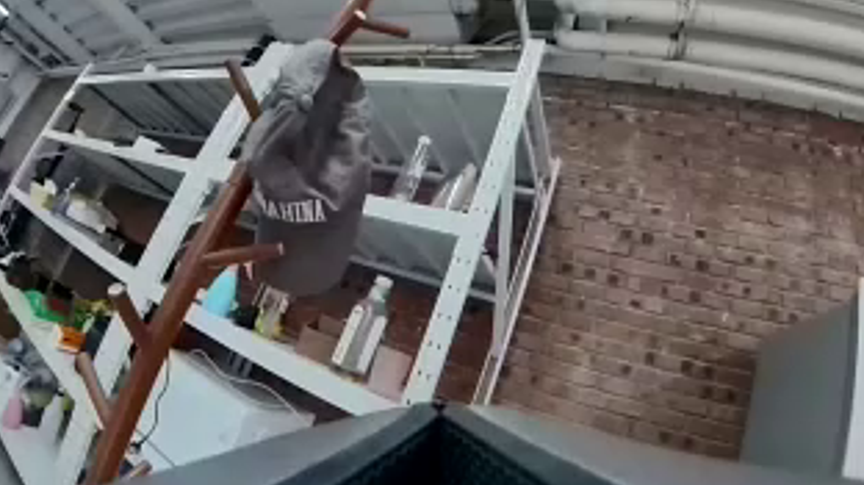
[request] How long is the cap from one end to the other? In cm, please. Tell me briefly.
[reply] 27.6cm or so.
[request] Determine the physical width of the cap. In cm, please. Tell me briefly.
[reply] Approximately 11.9cm.
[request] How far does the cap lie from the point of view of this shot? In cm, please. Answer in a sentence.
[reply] That's 39.3cm.
